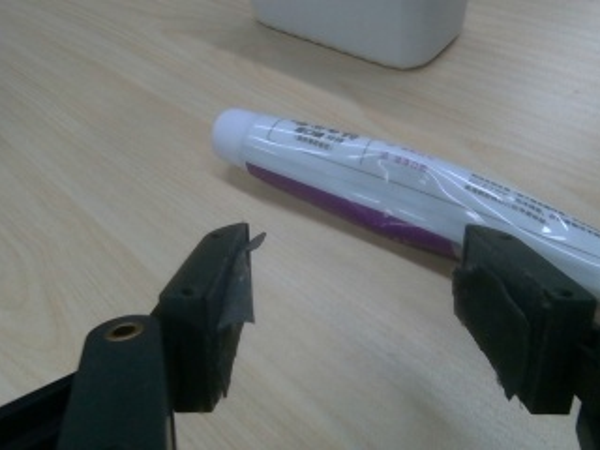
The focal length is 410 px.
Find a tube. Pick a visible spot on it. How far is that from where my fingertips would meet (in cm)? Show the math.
Where the fingertips would meet: pixel (350, 248), depth ~ 11.2 cm
Tube: pixel (402, 192), depth ~ 16.2 cm
Forward = object depth - fingertip depth = 16.2 - 11.2 = 5.0 cm
Right of the fingertips ~ 2.5 cm
Down from the fingertips ~ -1.9 cm
Total distance = sqrt(forward**2 + right**2 + down**2) = sqrt(5.0**2 + 2.5**2 + (-1.9)**2) = 5.9 cm
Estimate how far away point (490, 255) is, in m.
0.086
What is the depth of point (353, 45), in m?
0.251
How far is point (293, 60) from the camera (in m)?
0.264
